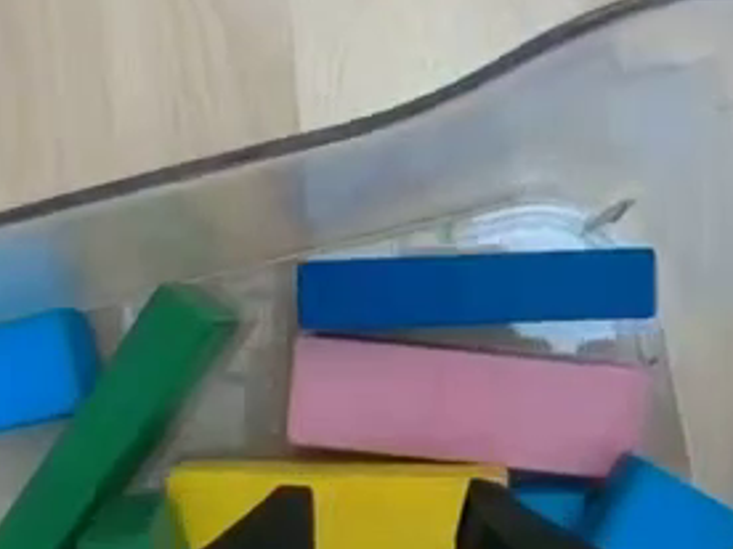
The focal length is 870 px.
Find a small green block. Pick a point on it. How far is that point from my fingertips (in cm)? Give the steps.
Where the fingertips would meet: pixel (400, 511), depth ≈ 10.9 cm
Small green block: pixel (181, 332), depth ≈ 19.0 cm
Forward = object depth − fingertip depth = 19.0 − 10.9 = 8.1 cm
Right of the fingertips ≈ -4.0 cm
Down from the fingertips ≈ -2.5 cm
Straight-line distance = √(forward² + right² + down²) = √(8.1² + (-4.0)² + (-2.5)²) = 9.4 cm
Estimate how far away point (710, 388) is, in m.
0.195
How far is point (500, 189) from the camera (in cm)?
19.8
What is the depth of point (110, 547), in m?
0.184
